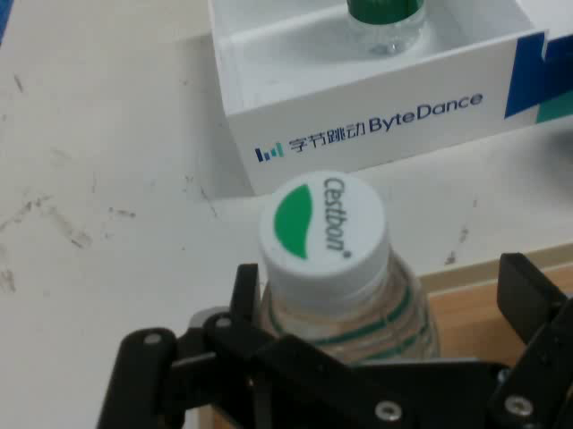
How far into the scene is the spot at pixel (329, 362), counting from the camera? No need to be exact.
Answer: Approx. 4 inches
Say the depth of the spot at pixel (104, 301). No need to be exact.
Answer: Approx. 13 inches
Would the spot at pixel (494, 380) be farther from the viewpoint than the spot at pixel (82, 412)? Yes or no?
Answer: No
What distance is the spot at pixel (115, 298) from the camera at? No need to be exact.
Answer: Approx. 13 inches
